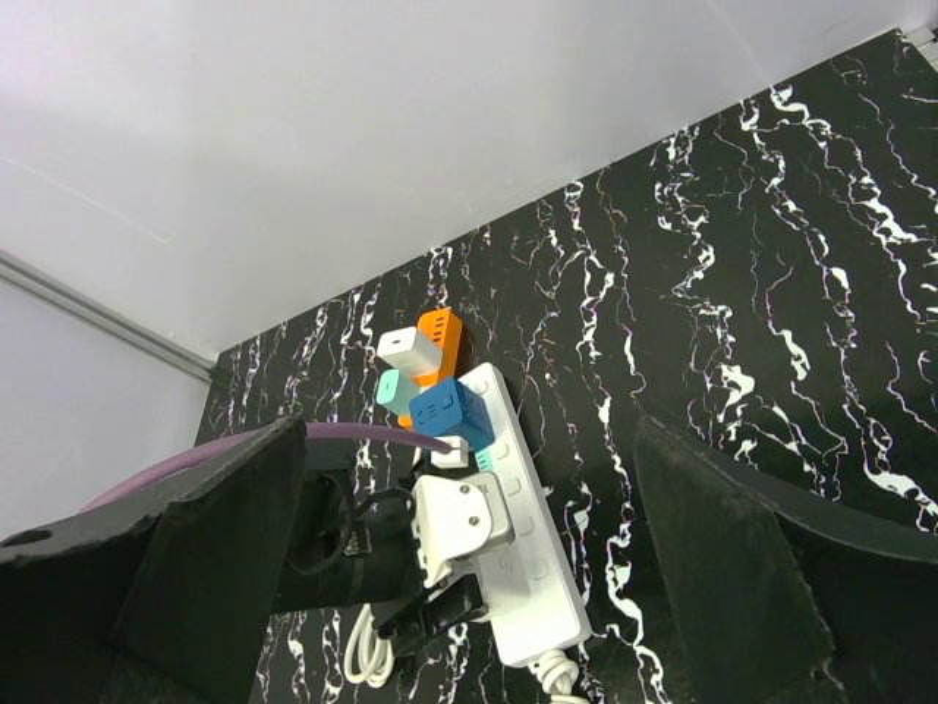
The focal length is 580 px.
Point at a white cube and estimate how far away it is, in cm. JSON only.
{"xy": [405, 348], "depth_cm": 65.2}
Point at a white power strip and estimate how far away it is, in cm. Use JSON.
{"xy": [532, 597], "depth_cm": 49.3}
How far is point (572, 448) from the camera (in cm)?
57.5
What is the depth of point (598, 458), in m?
0.554
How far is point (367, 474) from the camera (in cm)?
71.4
